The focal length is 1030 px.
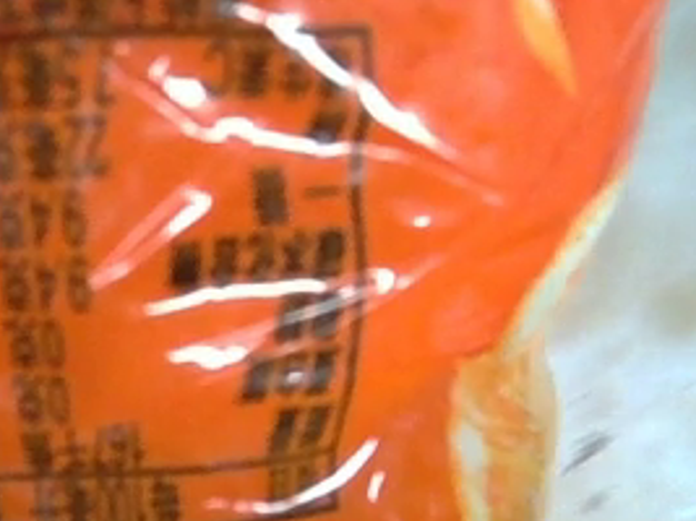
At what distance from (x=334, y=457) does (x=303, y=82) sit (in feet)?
0.060

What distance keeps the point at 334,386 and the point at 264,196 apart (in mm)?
10

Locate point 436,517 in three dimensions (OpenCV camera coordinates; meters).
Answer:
(0.005, 0.014, 0.056)

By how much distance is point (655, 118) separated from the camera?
1.086ft

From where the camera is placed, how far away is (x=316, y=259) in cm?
4.9

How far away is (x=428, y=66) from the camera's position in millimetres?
51

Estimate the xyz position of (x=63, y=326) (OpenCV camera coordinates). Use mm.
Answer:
(-12, 3, 43)

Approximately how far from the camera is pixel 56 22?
4.2 cm

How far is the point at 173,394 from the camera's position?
0.150 feet

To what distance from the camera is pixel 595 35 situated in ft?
0.189

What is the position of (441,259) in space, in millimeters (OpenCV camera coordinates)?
(5, 0, 54)

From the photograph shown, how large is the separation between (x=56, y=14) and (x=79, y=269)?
0.42 inches

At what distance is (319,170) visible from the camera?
0.049 meters

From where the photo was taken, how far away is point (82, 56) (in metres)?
0.042

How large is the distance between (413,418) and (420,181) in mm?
12

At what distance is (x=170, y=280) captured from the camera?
1.78 inches
